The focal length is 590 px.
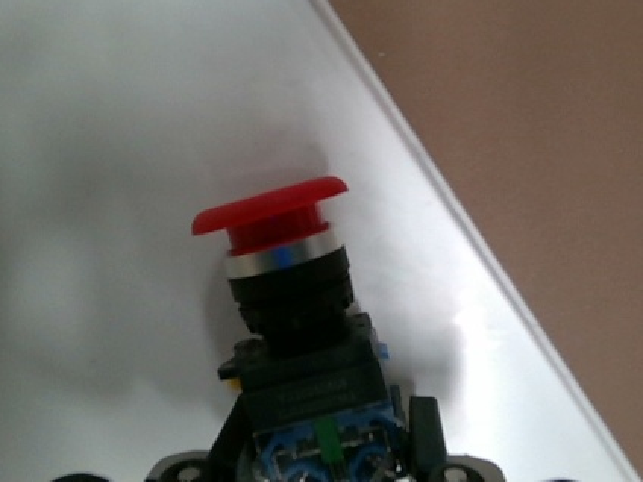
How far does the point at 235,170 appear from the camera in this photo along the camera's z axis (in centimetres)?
16.2

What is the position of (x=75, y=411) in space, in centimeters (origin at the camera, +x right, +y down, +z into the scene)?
(-6.8, 4.7, 17.2)

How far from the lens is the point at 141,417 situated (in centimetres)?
17.1

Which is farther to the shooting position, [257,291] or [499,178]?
[499,178]

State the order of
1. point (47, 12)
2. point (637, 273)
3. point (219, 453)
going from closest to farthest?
point (219, 453) < point (47, 12) < point (637, 273)

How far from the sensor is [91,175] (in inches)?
6.39

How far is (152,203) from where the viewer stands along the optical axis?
163mm

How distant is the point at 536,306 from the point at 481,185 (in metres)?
0.04

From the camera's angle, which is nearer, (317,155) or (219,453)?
(219,453)

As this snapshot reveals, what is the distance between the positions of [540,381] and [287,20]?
0.13 metres

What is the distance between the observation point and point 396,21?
0.17 metres

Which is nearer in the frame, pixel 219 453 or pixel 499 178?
pixel 219 453

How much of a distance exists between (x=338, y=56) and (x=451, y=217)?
0.181 ft

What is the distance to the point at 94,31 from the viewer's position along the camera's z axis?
0.514ft

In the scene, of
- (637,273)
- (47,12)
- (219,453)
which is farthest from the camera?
(637,273)

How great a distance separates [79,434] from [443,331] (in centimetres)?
10.6

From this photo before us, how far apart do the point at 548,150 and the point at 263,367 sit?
0.11 m

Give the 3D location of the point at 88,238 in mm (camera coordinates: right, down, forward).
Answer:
(-62, -1, 165)

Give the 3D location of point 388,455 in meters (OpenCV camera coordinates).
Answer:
(0.016, 0.050, 0.138)

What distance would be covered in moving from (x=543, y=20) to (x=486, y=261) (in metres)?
0.08

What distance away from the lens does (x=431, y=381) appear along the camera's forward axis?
0.17m

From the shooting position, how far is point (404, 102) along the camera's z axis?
17.3 centimetres

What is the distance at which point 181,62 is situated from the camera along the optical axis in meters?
0.16
